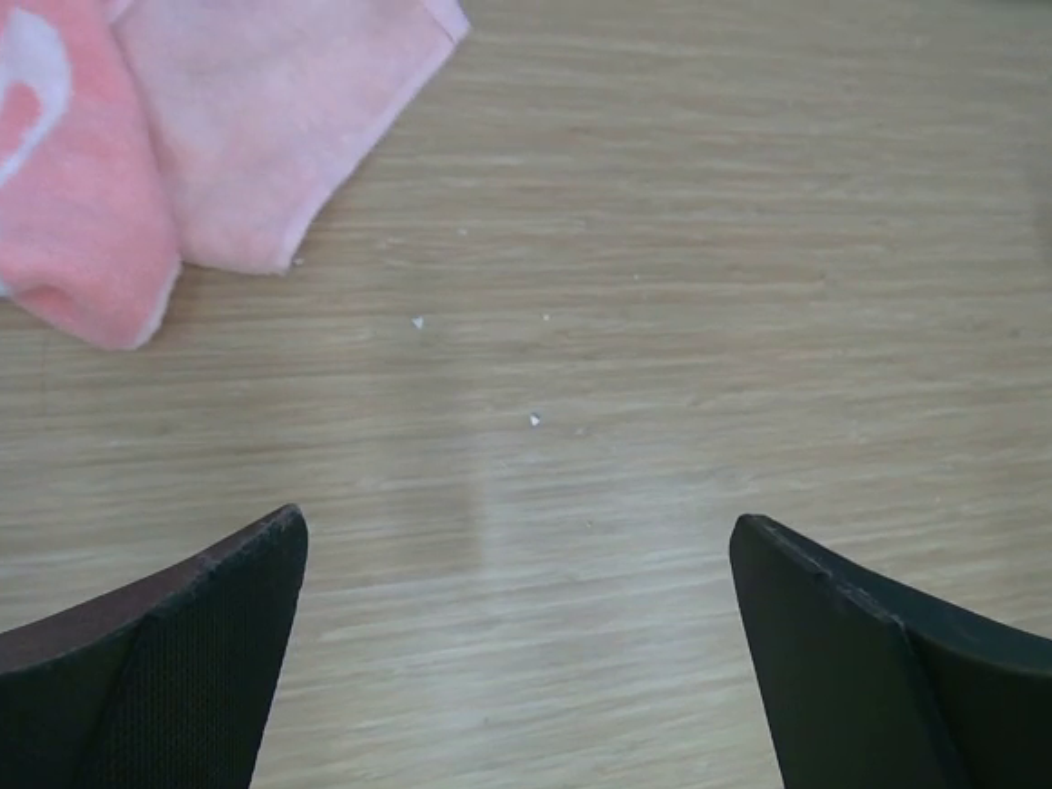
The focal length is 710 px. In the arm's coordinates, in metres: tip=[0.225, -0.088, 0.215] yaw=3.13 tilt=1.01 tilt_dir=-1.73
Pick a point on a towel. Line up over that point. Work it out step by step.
Towel: at (143, 136)
Spot straight below the gripper: (429, 520)
Gap right in the image ≈ -0.127 m
Gap up in the image ≈ 0.160 m
Image right, in the arm's axes = (cos(yaw), sin(yaw)) = (cos(3.13), sin(3.13)) = (-1.000, 0.012)
Image up, in the arm's axes = (-sin(yaw), cos(yaw)) = (-0.012, -1.000)
Move = gap right · image right + gap up · image up = -0.127 · (-1.000, 0.012) + 0.160 · (-0.012, -1.000) = (0.125, -0.162) m
New position = tip + move = (0.225, -0.088) + (0.125, -0.162) = (0.350, -0.250) m
Length of the move = √(0.125² + (-0.162)²) = 0.205 m
Lined up before moving (within 0.02 m)? 0.205 ≥ 0.02, so no
